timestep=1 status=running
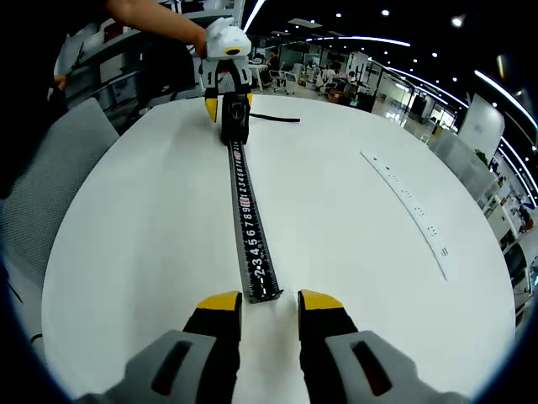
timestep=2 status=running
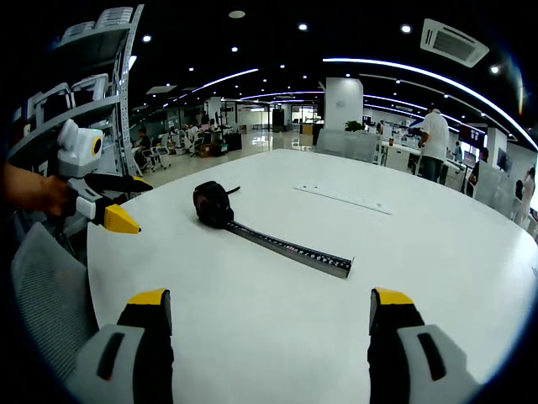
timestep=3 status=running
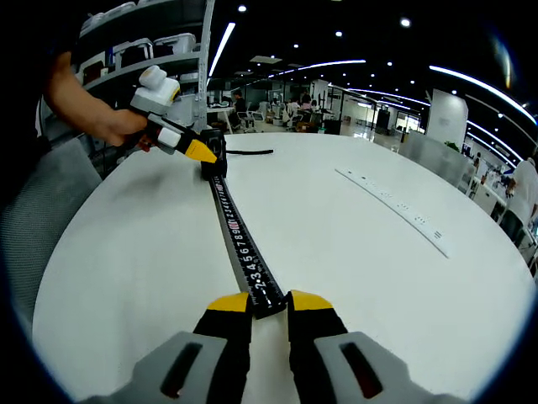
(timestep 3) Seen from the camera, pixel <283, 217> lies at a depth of 0.226 meters.
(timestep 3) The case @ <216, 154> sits 0.281 meters from the camera.
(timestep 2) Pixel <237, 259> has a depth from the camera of 0.273 meters.
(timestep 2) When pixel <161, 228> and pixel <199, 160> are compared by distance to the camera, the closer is pixel <161, 228>.
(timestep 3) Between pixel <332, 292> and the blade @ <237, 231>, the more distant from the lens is the blade @ <237, 231>.
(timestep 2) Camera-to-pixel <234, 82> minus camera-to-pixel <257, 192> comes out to 4.624 meters.
